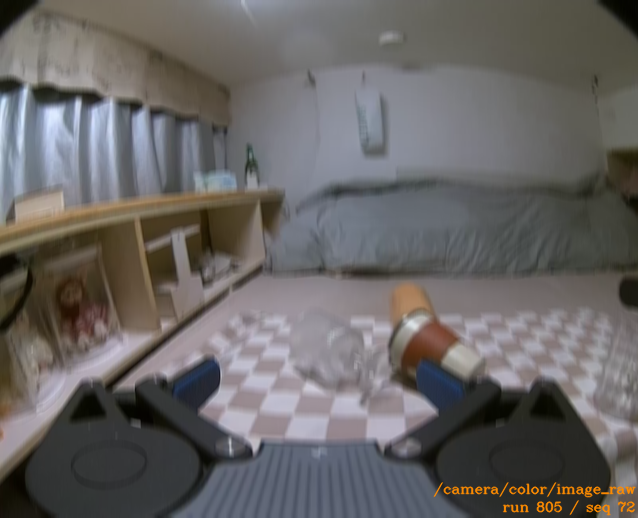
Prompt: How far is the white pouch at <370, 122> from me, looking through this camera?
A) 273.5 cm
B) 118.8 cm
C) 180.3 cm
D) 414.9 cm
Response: B

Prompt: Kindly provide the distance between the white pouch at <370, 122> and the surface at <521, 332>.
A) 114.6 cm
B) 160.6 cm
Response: A

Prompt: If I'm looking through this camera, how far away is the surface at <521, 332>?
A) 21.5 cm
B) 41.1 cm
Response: B

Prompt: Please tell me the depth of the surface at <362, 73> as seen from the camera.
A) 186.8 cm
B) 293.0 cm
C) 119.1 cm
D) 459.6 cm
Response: C

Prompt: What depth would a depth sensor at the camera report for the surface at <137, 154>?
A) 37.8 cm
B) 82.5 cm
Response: B

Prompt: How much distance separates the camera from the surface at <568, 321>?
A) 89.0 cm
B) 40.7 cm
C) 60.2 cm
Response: B

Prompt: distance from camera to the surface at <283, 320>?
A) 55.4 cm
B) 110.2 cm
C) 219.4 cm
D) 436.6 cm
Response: A

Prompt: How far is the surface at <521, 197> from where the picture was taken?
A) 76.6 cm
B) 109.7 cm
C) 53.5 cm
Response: B

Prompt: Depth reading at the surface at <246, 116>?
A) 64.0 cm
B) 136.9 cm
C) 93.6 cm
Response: B

